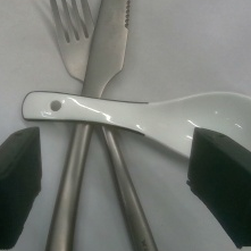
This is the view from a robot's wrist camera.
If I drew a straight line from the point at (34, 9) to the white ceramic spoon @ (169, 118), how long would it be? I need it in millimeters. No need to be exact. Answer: 106 millimeters.
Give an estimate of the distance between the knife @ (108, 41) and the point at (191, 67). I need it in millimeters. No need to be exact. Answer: 55 millimeters.
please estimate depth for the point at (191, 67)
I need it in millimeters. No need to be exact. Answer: 160 millimeters.
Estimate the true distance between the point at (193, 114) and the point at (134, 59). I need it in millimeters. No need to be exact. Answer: 48 millimeters.
